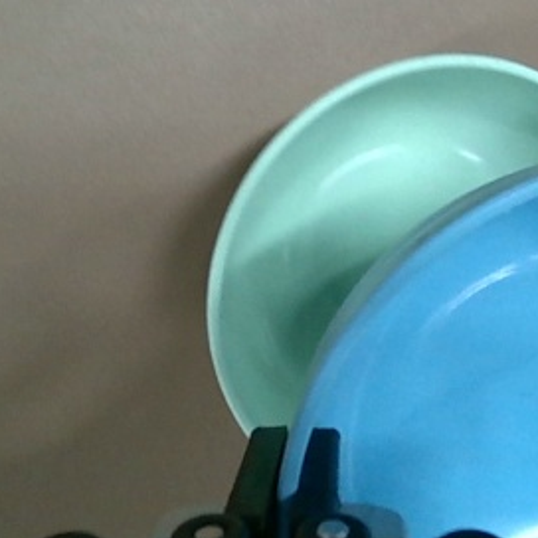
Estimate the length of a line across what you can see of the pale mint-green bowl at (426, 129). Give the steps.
True size: about 11.5 cm
Opposite edges: (210, 337), (534, 72)
Size in the image = sqrt((534 - 210)^2 + (337 - 72)^2) = 419 px
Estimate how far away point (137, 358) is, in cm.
25.0
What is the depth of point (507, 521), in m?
0.176
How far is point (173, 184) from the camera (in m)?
0.243
